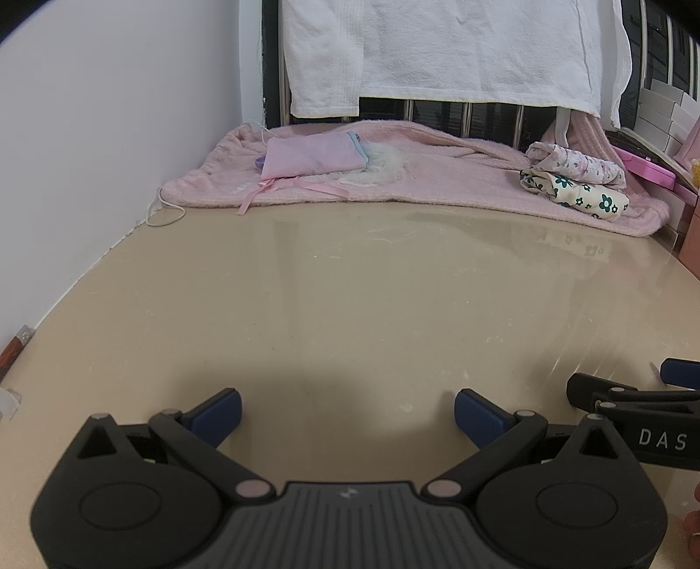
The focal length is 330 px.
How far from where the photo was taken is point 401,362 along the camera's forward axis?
184 millimetres

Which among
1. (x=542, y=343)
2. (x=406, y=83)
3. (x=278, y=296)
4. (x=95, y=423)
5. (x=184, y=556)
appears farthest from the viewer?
(x=406, y=83)

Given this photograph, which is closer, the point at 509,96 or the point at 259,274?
the point at 259,274

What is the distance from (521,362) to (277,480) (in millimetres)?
155

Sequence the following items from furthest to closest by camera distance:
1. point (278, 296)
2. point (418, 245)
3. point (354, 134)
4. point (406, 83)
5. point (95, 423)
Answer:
point (406, 83) > point (354, 134) > point (418, 245) > point (278, 296) > point (95, 423)

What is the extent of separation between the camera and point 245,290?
24.0 centimetres

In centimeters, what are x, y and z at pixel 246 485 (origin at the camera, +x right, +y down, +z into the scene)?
(-2.3, 3.6, 6.1)

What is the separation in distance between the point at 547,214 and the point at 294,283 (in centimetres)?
37.3

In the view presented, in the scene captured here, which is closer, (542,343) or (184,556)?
(184,556)

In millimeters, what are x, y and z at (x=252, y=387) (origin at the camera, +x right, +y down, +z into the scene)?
(-53, 38, 168)

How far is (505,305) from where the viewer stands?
0.745 ft

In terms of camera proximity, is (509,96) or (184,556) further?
(509,96)

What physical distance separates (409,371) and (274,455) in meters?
0.086

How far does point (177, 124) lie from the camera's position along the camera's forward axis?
1.360 ft

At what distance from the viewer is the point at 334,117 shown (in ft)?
1.905

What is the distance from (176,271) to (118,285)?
0.064m

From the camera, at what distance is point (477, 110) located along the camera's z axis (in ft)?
1.936

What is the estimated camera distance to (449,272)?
263mm

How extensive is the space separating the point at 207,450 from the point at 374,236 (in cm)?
27.0

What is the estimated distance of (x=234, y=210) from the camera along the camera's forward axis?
0.376 m

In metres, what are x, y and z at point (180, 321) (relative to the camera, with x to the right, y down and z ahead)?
(-0.122, 0.003, 0.211)

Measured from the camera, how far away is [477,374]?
17.5 centimetres

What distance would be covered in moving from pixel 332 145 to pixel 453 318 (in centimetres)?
34.9
